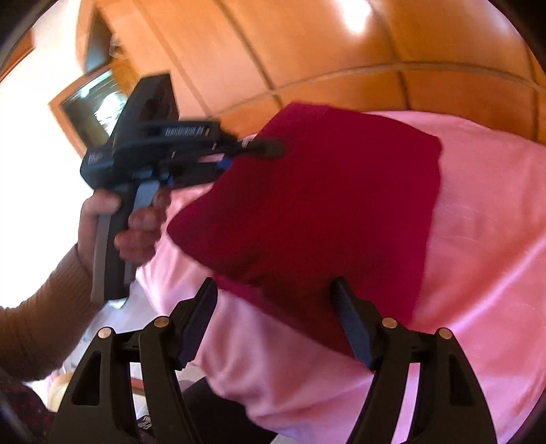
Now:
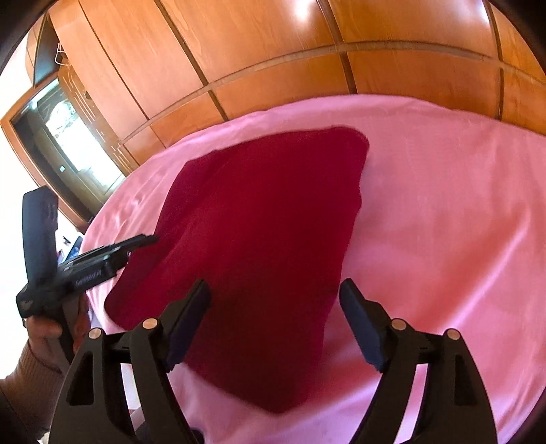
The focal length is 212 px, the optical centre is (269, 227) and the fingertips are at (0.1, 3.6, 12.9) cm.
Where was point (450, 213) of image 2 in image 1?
[488, 218]
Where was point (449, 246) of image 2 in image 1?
[487, 245]
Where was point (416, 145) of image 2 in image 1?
[461, 159]
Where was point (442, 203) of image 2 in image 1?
[481, 210]
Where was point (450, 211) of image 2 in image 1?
[488, 217]
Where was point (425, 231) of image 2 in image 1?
[468, 231]
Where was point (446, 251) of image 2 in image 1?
[485, 248]
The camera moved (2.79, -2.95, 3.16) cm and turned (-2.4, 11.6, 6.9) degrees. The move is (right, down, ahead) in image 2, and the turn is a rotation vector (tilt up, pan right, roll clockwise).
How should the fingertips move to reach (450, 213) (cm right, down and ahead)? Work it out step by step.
Match in image 1: (488, 218)
Lens distortion: too large to triangulate
Depth: about 14.7 cm
Right of the camera: about 17.3 cm
Down from the camera: about -1.4 cm
From the fingertips = (right, down, depth) - fingertips = (17.3, -1.4, 14.7) - (0.1, 3.6, 12.9) = (17.2, -5.0, 1.8) cm
Between the fingers? no
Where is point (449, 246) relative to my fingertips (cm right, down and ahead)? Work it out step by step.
Match in image 1: (487, 245)
Lens distortion: too large to triangulate
Depth: about 13.1 cm
Right of the camera: about 15.4 cm
Down from the camera: about 1.6 cm
From the fingertips = (right, down, depth) - fingertips = (15.4, 1.6, 13.1) - (0.1, 3.6, 12.9) = (15.3, -2.0, 0.2) cm
Between the fingers? no
